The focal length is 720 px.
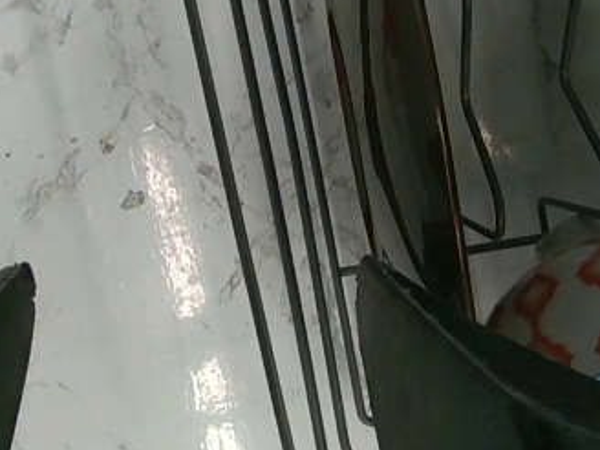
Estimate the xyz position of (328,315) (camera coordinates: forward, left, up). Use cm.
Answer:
(30.2, -1.1, -3.7)

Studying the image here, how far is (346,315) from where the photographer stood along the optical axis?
11.66 inches

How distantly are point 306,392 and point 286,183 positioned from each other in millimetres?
88

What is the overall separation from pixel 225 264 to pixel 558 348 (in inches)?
5.77

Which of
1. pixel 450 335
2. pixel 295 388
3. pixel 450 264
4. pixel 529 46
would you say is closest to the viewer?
pixel 450 335

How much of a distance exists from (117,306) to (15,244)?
53 mm

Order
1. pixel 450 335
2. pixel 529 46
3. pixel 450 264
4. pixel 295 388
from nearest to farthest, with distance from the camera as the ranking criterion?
pixel 450 335
pixel 450 264
pixel 529 46
pixel 295 388

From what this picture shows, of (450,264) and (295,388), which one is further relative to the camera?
(295,388)

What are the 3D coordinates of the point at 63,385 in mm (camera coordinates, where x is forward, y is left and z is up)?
(309, 105, -71)

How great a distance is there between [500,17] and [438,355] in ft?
0.702

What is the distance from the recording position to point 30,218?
29.9cm

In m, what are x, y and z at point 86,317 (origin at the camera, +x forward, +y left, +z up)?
(0.305, 0.093, -0.040)

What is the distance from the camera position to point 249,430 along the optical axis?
310mm

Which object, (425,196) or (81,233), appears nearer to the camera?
(425,196)

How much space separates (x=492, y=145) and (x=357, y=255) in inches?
2.67

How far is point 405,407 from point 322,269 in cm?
18.2

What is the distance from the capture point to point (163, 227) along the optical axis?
29.8 cm

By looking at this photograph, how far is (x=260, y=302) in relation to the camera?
302mm

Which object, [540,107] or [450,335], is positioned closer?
[450,335]

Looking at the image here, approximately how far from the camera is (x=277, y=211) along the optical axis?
0.296 metres

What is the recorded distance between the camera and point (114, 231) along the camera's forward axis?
11.77 inches

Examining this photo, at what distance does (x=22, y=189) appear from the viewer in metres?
0.297

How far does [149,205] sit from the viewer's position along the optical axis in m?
0.297
